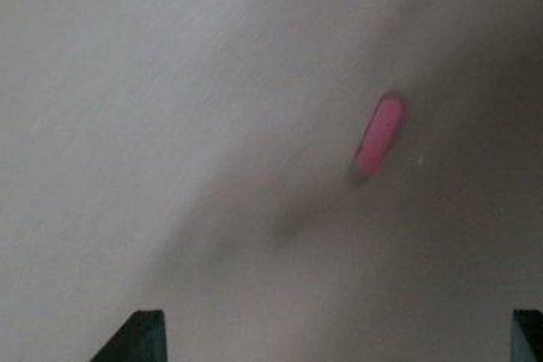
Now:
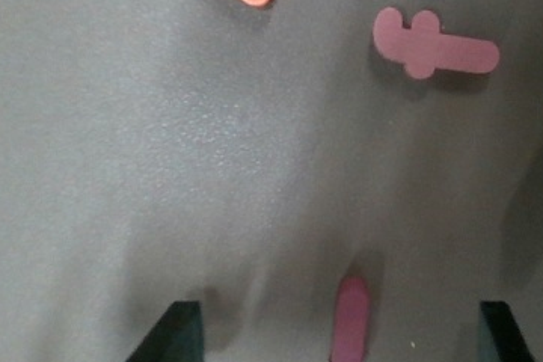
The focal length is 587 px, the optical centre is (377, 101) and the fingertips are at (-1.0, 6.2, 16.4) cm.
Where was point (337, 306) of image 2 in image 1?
[377, 109]
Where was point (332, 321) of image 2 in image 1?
[369, 118]
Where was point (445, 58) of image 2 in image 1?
out of view
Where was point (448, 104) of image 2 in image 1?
out of view
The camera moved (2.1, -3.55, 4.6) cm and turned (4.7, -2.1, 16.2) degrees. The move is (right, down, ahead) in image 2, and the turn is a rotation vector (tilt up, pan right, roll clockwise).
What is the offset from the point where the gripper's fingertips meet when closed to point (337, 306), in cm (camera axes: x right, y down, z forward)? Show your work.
In image 1: (377, 109)
Lens distortion: small
Corrected for the turn = (377, 109) rotated by (-4.7, 2.1, -16.2) degrees = (407, 153)
Parallax in y = 153 - 306 = -153 px
Pixels from centre = 153 - 101 = 52 px
Depth = (focal length × move down - pixels from centre × move ahead) / parallax = (587 × (-3.55) - 52 × 4.6) / (-153) = (-2083.85 - 239.2) / (-153) = -2323.05 / (-153) = 15.2 cm
Right of the camera = (x - centre x) × depth / focal length = (337 - 377) × 15.2 / 587 = -1.0 cm
Down from the camera = (y - centre y) × depth / focal length = (306 - 101) × 15.2 / 587 = 5.3 cm
From the fingertips = (right, down, depth) - fingertips = (-1.0, 5.3, 15.2) - (-1.0, 6.2, 16.4) = (0.0, -0.9, -1.2) cm
Between the fingers? yes
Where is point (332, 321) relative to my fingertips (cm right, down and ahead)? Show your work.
In image 1: (369, 118)
Lens distortion: small
Corrected for the turn = (369, 118) rotated by (-4.7, 2.1, -16.2) degrees = (402, 164)
Parallax in y = 164 - 321 = -157 px
Pixels from centre = 164 - 101 = 63 px
Depth = (focal length × move down - pixels from centre × move ahead) / parallax = (587 × (-3.55) - 63 × 4.6) / (-157) = (-2083.85 - 289.8) / (-157) = -2373.65 / (-157) = 15.1 cm
Right of the camera = (x - centre x) × depth / focal length = (332 - 377) × 15.1 / 587 = -1.2 cm
Down from the camera = (y - centre y) × depth / focal length = (321 - 101) × 15.1 / 587 = 5.7 cm
From the fingertips = (right, down, depth) - fingertips = (-1.2, 5.7, 15.1) - (-1.0, 6.2, 16.4) = (-0.2, -0.5, -1.3) cm
Between the fingers? yes
